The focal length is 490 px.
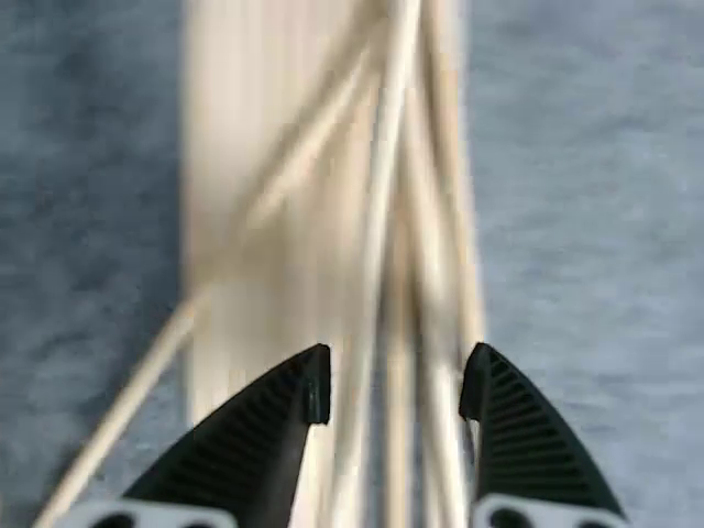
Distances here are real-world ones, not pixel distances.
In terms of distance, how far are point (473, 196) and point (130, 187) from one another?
94 millimetres

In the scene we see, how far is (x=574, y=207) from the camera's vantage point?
0.461 ft

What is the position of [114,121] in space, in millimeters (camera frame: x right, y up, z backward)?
(-66, 38, -132)

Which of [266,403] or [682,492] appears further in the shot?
[682,492]

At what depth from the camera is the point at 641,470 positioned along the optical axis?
0.149 m

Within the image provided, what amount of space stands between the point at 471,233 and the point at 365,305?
3.6 centimetres

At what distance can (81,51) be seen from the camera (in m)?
0.131

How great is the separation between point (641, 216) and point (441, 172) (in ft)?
0.193

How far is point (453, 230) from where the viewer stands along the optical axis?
0.139 metres

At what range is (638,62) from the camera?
0.451 ft

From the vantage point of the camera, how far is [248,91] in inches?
5.24

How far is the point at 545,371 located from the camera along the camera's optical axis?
145mm

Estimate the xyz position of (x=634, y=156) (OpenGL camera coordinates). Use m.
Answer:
(0.076, 0.030, -0.140)

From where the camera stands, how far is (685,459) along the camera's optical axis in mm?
150

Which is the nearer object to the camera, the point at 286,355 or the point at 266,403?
the point at 266,403

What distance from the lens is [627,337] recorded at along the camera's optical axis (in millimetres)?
145

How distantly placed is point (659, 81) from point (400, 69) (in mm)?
72

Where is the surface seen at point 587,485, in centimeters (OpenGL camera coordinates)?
(3.6, -3.6, -8.1)

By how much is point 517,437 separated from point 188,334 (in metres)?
0.091

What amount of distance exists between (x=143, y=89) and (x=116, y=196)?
1.15 inches
